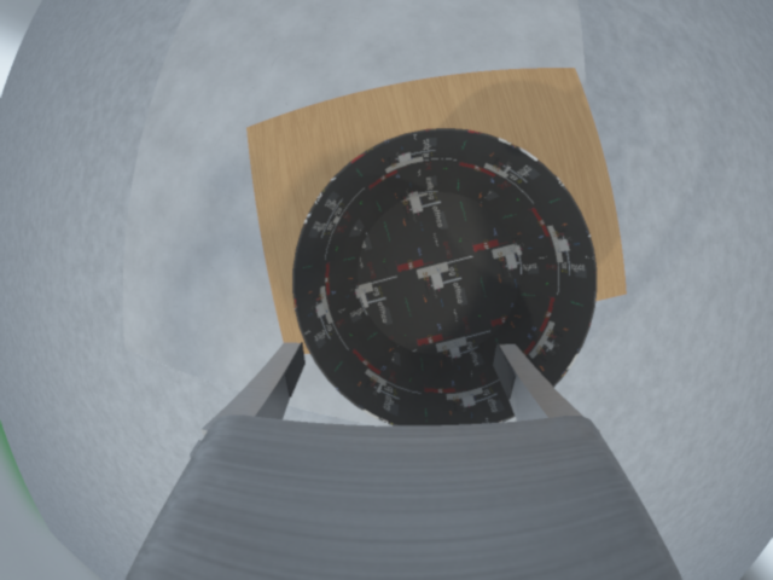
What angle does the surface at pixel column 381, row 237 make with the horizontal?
Around 0°.
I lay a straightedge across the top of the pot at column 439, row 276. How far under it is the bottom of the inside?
Around 5.0 inches.
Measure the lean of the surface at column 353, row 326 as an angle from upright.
Around 15°.
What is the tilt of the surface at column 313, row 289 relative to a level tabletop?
Around 87°.
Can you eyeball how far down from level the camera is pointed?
Around 81°.
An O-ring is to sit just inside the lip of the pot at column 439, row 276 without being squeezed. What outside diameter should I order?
Around 8.5 inches.
